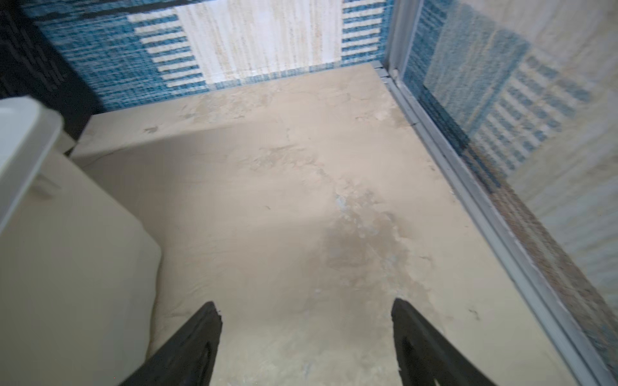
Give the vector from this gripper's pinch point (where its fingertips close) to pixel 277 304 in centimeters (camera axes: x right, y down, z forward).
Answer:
(-2.5, 4.2, 9.5)

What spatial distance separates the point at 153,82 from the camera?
39.0 cm

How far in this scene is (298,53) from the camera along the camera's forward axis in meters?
0.394

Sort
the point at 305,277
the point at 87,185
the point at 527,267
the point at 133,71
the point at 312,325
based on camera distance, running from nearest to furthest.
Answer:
the point at 87,185, the point at 312,325, the point at 305,277, the point at 527,267, the point at 133,71

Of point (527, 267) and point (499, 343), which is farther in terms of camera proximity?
point (527, 267)

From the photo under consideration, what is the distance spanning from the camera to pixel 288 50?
1.271 ft

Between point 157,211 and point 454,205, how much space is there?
32.7cm

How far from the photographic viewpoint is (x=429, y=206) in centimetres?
22.9

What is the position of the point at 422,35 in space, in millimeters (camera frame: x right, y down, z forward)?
(188, -233, 347)

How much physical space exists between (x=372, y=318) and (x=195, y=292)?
0.158m

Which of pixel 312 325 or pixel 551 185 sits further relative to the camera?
pixel 551 185

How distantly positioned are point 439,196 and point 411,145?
0.073 metres

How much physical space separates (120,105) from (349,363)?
526 millimetres

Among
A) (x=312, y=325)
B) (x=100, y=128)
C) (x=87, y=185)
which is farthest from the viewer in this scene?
(x=100, y=128)

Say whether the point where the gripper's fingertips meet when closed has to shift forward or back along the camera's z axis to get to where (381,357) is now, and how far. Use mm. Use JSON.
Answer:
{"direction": "forward", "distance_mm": 70}

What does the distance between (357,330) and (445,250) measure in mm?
107

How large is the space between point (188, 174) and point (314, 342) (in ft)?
0.759

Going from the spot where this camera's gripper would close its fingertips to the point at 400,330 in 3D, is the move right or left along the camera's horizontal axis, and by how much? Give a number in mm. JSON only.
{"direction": "right", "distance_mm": 38}

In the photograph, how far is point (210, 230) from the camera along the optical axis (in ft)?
0.762

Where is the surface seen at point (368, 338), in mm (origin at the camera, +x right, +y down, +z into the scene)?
(50, 109, 172)

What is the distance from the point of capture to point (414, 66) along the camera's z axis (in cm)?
38.4

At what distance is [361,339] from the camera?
172 mm

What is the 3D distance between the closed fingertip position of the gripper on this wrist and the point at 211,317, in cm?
3.9

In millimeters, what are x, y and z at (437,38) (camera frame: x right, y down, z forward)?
(193, -208, 317)

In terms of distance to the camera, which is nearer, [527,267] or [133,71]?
[527,267]

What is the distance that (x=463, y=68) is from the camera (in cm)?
28.2

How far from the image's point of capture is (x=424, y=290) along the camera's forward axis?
0.187 meters
